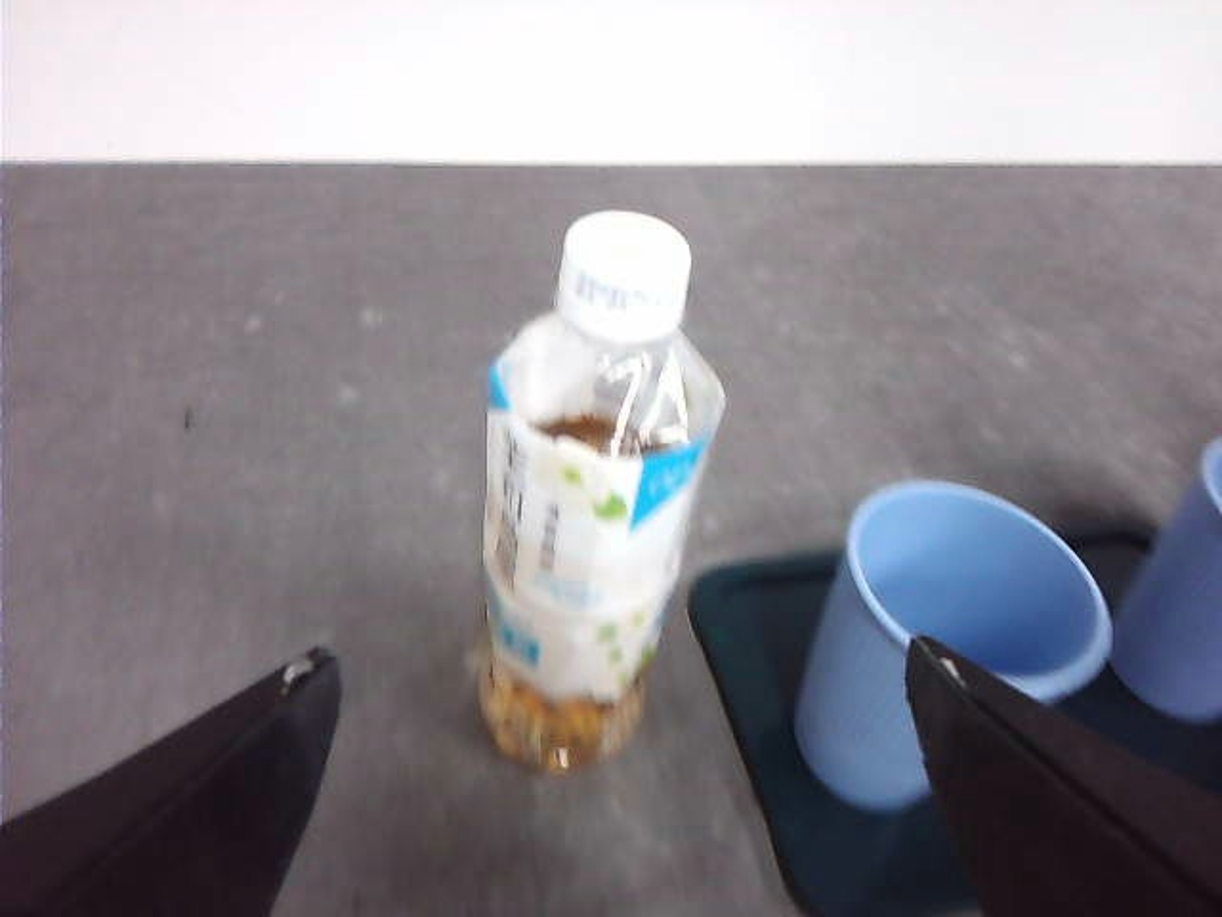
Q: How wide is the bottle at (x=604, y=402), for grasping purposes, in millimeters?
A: Approx. 56 mm
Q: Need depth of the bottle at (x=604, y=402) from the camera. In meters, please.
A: Approx. 0.208 m
